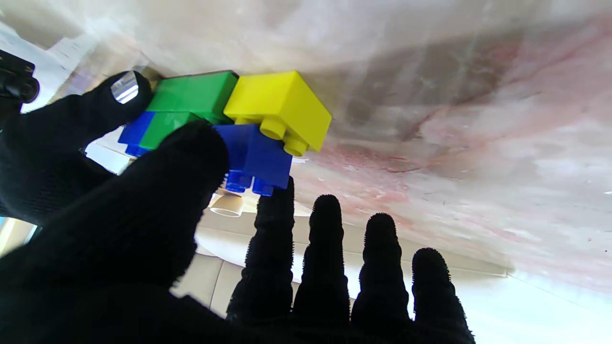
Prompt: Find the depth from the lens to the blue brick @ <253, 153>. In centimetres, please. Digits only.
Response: 10.1

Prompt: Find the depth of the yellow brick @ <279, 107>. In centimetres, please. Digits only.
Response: 9.7

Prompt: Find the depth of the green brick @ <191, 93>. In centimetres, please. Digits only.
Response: 12.4

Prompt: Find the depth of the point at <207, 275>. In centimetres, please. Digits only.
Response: 65.4

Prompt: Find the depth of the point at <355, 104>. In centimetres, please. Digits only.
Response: 11.3

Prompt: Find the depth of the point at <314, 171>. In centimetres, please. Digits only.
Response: 23.1

